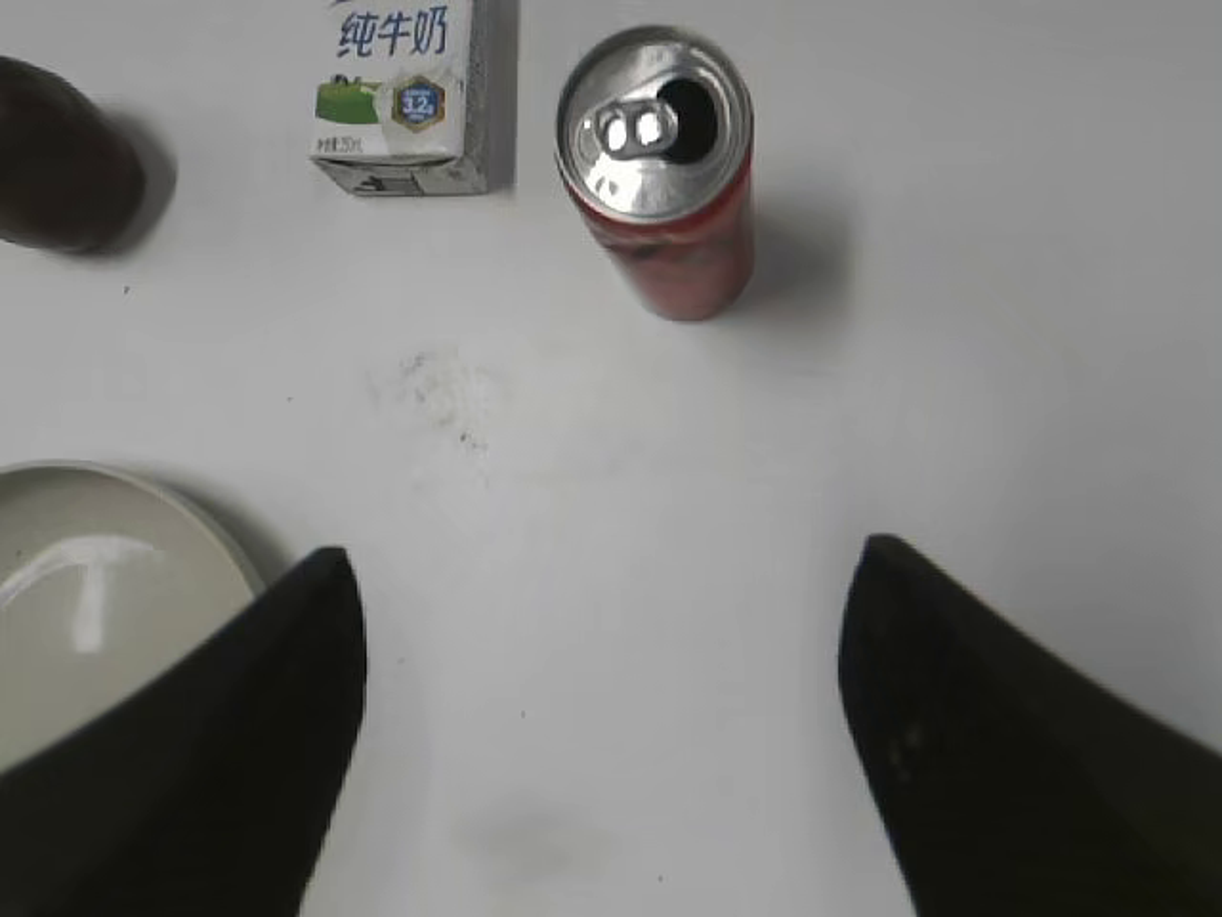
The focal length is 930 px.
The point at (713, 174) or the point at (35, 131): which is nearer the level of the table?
the point at (35, 131)
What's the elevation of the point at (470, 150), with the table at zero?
3.4 centimetres
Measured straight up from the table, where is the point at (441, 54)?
4.0 centimetres
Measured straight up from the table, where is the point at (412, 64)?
4.2 centimetres
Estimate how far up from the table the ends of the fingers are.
26.7 centimetres
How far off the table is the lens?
38.8 centimetres
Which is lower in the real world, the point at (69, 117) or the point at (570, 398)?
the point at (570, 398)
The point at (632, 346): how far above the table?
0.0 centimetres
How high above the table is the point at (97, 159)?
3.8 centimetres
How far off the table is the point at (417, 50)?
4.1 centimetres
